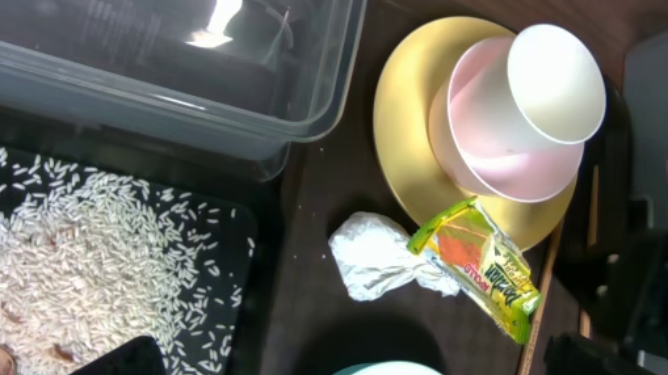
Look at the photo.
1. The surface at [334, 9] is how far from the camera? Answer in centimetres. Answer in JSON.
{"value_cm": 22.7}
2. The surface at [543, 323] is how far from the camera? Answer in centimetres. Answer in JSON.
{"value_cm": 32.9}
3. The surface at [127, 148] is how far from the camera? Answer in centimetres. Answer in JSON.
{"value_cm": 25.3}
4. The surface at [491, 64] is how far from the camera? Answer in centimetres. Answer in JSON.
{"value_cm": 26.4}
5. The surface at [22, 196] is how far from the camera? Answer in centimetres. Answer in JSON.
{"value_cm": 23.6}
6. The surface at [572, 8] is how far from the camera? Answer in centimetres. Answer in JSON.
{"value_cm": 40.3}
